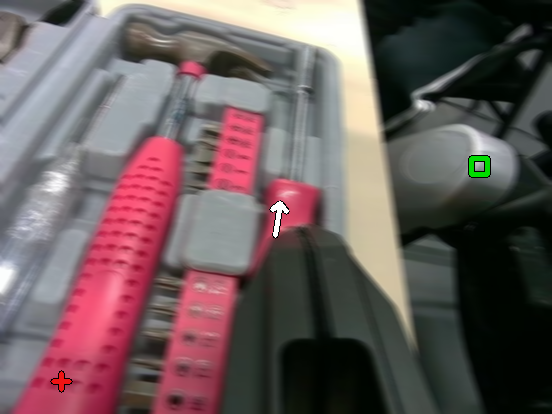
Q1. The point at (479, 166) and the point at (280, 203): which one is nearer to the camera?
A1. the point at (280, 203)

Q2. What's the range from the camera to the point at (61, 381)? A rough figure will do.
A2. around 8 centimeters

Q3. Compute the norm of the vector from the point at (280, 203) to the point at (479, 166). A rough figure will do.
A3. around 21 centimeters

